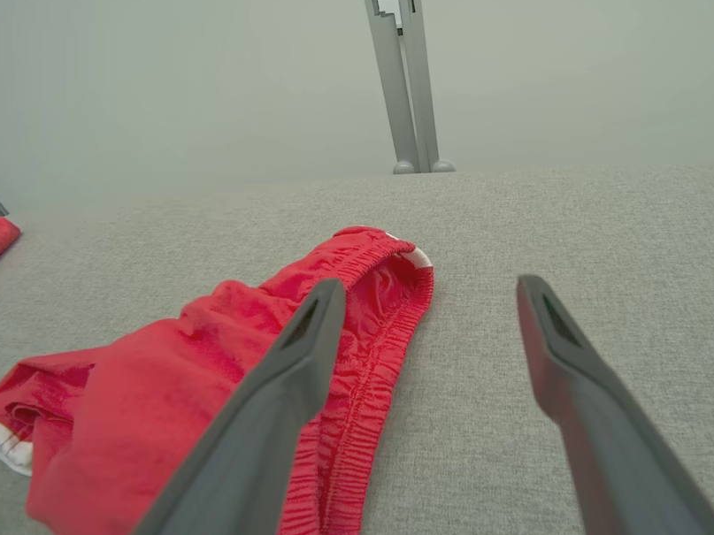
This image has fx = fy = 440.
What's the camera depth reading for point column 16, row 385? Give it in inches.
10.9

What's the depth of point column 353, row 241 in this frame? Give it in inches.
10.2

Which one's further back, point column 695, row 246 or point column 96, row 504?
point column 695, row 246

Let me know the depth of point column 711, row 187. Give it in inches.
12.4

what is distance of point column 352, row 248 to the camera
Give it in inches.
9.9

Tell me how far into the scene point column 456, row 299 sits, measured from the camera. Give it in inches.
10.8

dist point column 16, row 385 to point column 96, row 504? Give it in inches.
5.5

